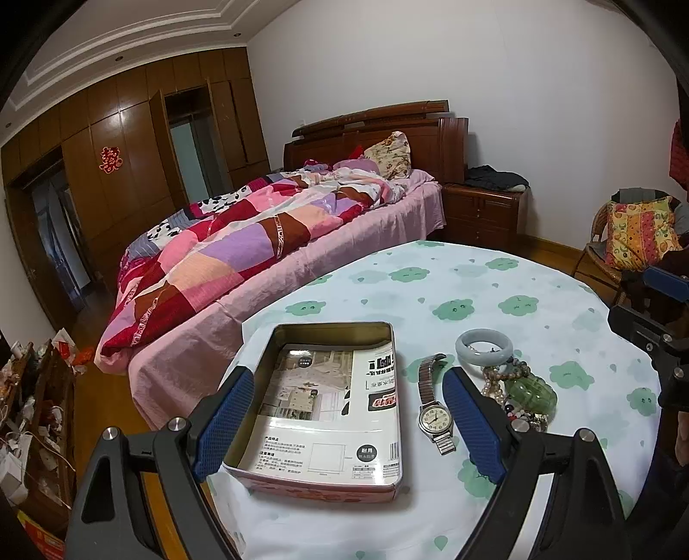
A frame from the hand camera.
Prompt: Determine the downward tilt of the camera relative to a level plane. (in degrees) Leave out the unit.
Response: 30

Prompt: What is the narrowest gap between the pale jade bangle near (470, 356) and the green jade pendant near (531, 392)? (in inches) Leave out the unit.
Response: 1.2

